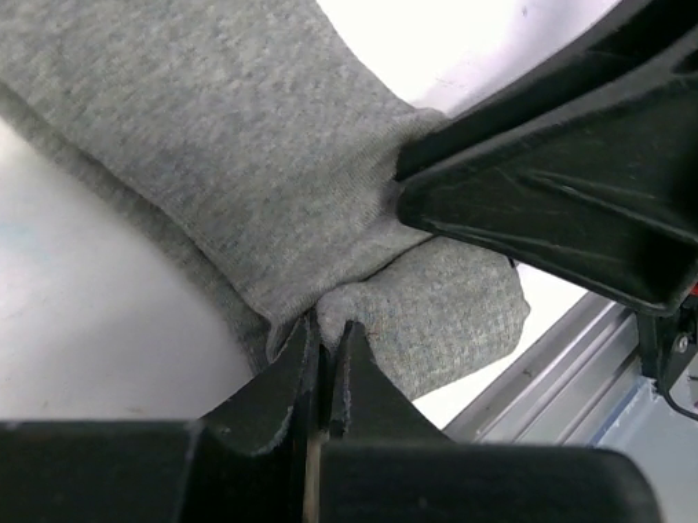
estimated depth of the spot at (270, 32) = 0.143m.
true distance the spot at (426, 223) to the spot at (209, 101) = 0.067m.
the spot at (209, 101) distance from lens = 0.134m.
